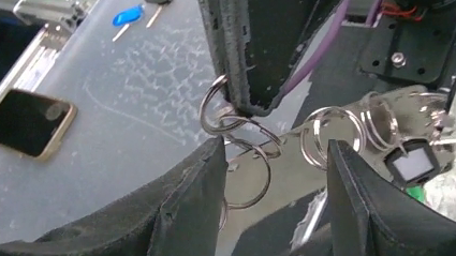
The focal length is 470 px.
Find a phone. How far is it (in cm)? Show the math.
Position in the image: (29, 121)
Edges: (16, 150), (38, 94)
Size in the image = sqrt((38 - 16)^2 + (150 - 94)^2) = 60 px
Real size: about 7.2 cm
Depth = focal length * real size / size in the image = 470 * 7.2 / 60 = 56.4 cm
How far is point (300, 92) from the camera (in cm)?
42.0
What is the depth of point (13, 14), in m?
0.697
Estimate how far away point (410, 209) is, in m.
0.086
